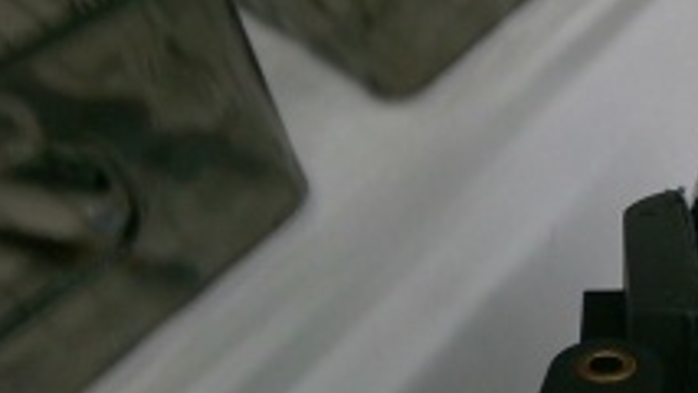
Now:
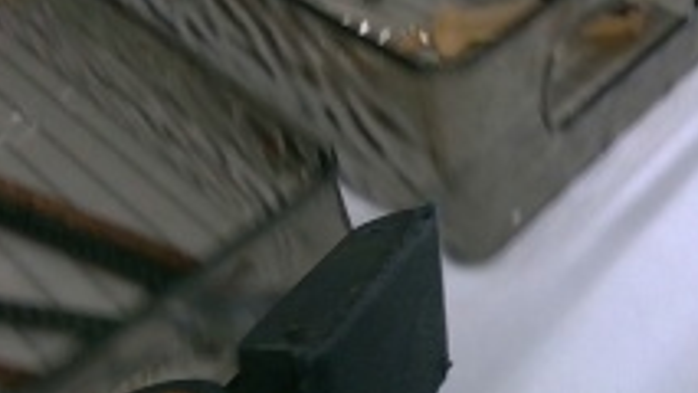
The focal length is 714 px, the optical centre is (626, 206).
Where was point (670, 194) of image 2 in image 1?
[612, 34]
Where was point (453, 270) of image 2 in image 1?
[374, 105]
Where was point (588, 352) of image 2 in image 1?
[521, 191]
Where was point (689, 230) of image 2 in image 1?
[632, 72]
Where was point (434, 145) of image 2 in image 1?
out of view
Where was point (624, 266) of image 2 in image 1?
[561, 106]
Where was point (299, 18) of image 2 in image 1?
out of view
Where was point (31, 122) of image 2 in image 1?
out of view
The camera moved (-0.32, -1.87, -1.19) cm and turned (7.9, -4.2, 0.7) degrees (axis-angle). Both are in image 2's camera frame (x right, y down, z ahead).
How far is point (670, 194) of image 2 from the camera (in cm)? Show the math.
In image 1: (612, 34)
Lens distortion: small
With the camera's turn undone = (612, 34) rotated by (-7.9, 4.2, -0.7) degrees = (663, 135)
Shift in y = 135 - 194 = -59 px
Pixels from centre = 135 - 206 = -71 px
Depth = (focal length * move down - pixels from centre * move ahead) / shift = (714 * (-1.87) - (-71) * (-1.19)) / (-59) = (-1335.18 - 84.49) / (-59) = -1419.67 / (-59) = 24.1 cm
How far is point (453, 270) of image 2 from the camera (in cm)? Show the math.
In image 1: (374, 105)
Lens distortion: small
With the camera's turn undone = (374, 105) rotated by (-7.9, 4.2, -0.7) degrees = (433, 208)
Shift in y = 208 - 270 = -62 px
Pixels from centre = 208 - 206 = 2 px
Depth = (focal length * move down - pixels from centre * move ahead) / shift = (714 * (-1.87) - 2 * (-1.19)) / (-62) = (-1335.18 - (-2.38)) / (-62) = -1332.8 / (-62) = 21.5 cm
